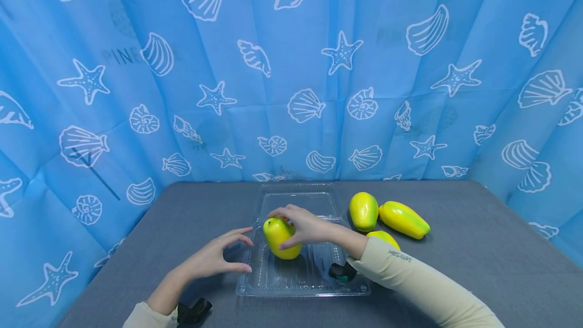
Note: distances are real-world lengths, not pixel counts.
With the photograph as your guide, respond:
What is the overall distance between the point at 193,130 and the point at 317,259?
0.504m

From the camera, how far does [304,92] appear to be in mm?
544

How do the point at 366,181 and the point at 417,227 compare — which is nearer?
the point at 417,227

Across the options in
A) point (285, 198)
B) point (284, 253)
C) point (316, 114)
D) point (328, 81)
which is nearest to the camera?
point (284, 253)

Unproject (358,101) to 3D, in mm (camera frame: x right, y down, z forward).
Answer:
(179, -172, 548)

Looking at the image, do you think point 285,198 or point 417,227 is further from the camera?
point 285,198

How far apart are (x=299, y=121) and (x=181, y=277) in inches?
18.06

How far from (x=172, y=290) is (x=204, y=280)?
11.8 cm

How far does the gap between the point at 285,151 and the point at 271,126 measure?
10.1 centimetres

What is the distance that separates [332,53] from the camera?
1.559ft

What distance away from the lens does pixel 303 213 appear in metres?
0.396

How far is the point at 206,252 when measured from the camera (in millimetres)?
387

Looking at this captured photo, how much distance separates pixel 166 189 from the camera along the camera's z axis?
718 mm

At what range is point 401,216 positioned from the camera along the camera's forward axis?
49.4 cm

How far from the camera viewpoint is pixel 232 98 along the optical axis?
1.814ft

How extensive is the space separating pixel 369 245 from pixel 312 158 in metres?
0.365

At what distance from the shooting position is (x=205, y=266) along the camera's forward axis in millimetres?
366

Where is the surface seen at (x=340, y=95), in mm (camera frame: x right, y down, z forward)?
(131, -188, 539)

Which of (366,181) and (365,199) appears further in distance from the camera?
(366,181)

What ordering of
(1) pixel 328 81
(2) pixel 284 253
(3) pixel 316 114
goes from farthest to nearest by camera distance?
(3) pixel 316 114
(1) pixel 328 81
(2) pixel 284 253

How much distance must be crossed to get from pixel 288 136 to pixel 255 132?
9.4cm

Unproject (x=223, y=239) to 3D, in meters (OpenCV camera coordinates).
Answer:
(-0.123, 0.163, 0.414)

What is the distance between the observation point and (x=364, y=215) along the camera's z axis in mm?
511
